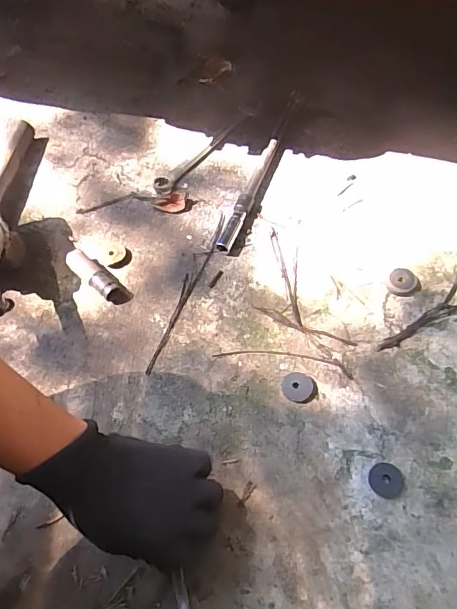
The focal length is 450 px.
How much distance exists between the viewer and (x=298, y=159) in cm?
64.7

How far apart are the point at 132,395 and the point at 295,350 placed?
18.2cm

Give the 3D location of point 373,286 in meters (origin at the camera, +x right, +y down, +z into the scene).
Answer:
(0.170, -0.021, 0.525)

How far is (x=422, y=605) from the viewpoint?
36.8 centimetres

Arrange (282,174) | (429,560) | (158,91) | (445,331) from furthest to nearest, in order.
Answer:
(158,91) → (282,174) → (445,331) → (429,560)

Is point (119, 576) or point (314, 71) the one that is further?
point (314, 71)

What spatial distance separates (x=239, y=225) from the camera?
570 millimetres

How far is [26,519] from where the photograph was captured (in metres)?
0.42

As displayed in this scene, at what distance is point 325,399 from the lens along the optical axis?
1.513ft

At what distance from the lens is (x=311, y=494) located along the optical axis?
41.6 centimetres

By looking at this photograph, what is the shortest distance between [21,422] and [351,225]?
445mm

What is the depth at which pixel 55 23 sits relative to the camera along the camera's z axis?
863 millimetres

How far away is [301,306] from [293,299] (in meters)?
0.01

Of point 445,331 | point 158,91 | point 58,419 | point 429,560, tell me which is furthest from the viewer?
point 158,91

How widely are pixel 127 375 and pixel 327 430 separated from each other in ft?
0.72

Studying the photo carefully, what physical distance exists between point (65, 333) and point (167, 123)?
0.37 meters

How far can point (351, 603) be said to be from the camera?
372mm

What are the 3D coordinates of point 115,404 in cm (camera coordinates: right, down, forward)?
(-11.9, 10.5, 47.1)

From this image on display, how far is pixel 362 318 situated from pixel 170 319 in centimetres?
21.9

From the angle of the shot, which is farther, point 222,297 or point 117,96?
point 117,96

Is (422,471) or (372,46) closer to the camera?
(422,471)

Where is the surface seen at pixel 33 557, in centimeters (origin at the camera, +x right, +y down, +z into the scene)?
(-17.5, 22.7, 40.1)

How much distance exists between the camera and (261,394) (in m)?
0.47
